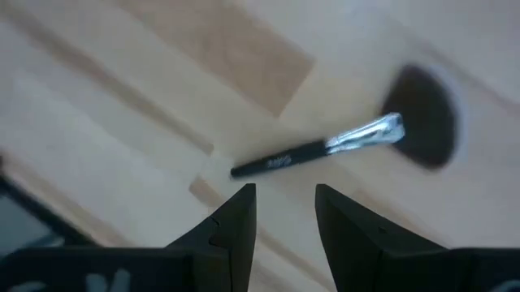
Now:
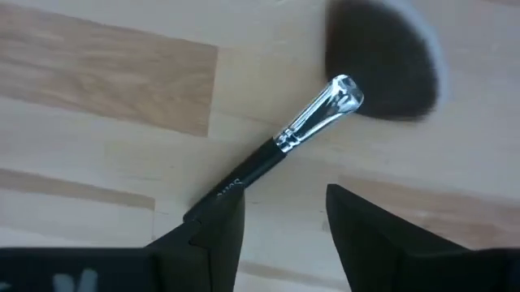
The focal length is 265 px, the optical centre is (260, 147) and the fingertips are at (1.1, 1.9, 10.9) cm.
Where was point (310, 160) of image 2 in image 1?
[339, 165]
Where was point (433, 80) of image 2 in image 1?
[452, 146]
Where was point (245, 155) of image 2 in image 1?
[298, 143]
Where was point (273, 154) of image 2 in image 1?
[318, 151]
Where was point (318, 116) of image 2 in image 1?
[365, 136]
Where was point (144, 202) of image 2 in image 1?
[204, 145]
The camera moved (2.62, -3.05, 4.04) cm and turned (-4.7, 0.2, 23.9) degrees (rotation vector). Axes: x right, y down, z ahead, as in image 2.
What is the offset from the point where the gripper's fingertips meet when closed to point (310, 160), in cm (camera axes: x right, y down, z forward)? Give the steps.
In image 1: (339, 165)
Lens distortion: small
With the camera's turn undone = (339, 165) rotated by (4.7, -0.2, -23.9) degrees = (334, 110)
Disparity in y = 110 - 160 = -50 px
Pixels from centre = 110 - 147 = -37 px
Depth = (focal length * move down - pixels from centre * move ahead) / disparity = (265 * (-3.05) - (-37) * 4.04) / (-50) = (-808.25 - (-149.48)) / (-50) = -658.77 / (-50) = 13.2 cm
Right of the camera = (x - centre x) * depth / focal length = (310 - 260) * 13.2 / 265 = 2.5 cm
Down from the camera = (y - centre y) * depth / focal length = (160 - 147) * 13.2 / 265 = 0.6 cm
From the fingertips = (right, down, depth) - fingertips = (2.5, 0.6, 13.2) - (1.1, 1.9, 10.9) = (1.4, -1.3, 2.3) cm
If I closed now, would that point be between the fingertips? no
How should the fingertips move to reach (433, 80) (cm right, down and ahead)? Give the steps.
In image 1: (452, 146)
Lens distortion: small
With the camera's turn undone = (452, 146) rotated by (4.7, -0.2, -23.9) degrees = (432, 46)
Disparity in y = 46 - 80 = -34 px
Pixels from centre = 46 - 147 = -101 px
Depth = (focal length * move down - pixels from centre * move ahead) / disparity = (265 * (-3.05) - (-101) * 4.04) / (-34) = (-808.25 - (-408.04)) / (-34) = -400.21 / (-34) = 11.8 cm
Right of the camera = (x - centre x) * depth / focal length = (433 - 260) * 11.8 / 265 = 7.7 cm
Down from the camera = (y - centre y) * depth / focal length = (80 - 147) * 11.8 / 265 = -3.0 cm
From the fingertips = (right, down, depth) - fingertips = (7.7, -3.0, 11.8) - (1.1, 1.9, 10.9) = (6.6, -4.9, 0.9) cm
If I closed now, would that point be between the fingertips? no
